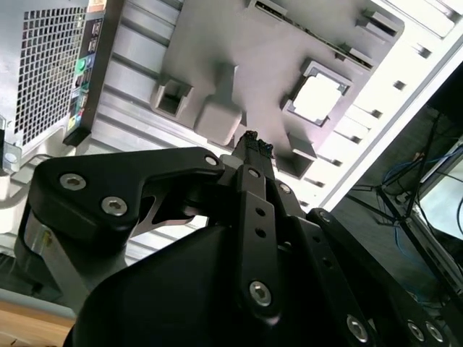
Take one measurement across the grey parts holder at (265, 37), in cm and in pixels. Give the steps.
True size: about 21.6 cm
Edges: (177, 22), (354, 98)
Size in the image = sqrt((354 - 177)^2 + (98 - 22)^2) = 193 px
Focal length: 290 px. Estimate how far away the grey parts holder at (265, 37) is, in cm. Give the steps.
Depth = focal length * true size / size in the image = 290 * 21.6 / 193 = 32.5 cm
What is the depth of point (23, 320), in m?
0.801
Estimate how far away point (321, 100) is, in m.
0.323
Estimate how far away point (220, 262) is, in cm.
7.5
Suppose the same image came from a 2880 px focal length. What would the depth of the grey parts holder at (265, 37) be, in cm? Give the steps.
Depth = focal length * true size / size in the image = 2880 * 21.6 / 193 = 322.3 cm
